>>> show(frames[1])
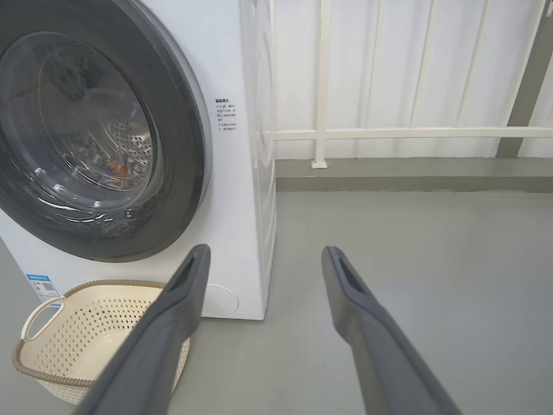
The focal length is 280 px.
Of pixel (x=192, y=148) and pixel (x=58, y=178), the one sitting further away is pixel (x=58, y=178).
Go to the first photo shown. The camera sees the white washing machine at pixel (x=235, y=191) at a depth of 0.481 m.
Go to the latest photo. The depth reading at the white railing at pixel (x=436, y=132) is 1.243 m.
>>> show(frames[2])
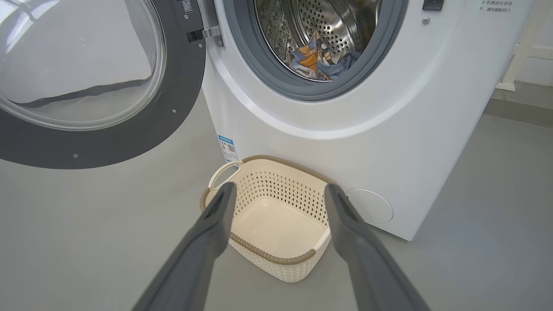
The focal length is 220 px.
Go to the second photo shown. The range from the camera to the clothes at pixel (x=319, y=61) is 0.498 m.
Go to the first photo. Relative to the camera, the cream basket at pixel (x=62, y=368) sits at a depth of 0.529 m.
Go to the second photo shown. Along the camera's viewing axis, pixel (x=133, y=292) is 0.457 m out.
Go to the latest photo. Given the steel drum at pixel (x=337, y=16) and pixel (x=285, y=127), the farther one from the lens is the steel drum at pixel (x=337, y=16).
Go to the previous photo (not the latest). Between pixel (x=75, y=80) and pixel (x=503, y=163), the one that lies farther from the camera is pixel (x=503, y=163).
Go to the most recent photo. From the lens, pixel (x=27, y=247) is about 0.567 m away.
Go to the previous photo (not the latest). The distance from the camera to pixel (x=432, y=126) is 1.265 m.
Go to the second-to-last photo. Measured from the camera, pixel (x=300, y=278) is 0.788 m away.
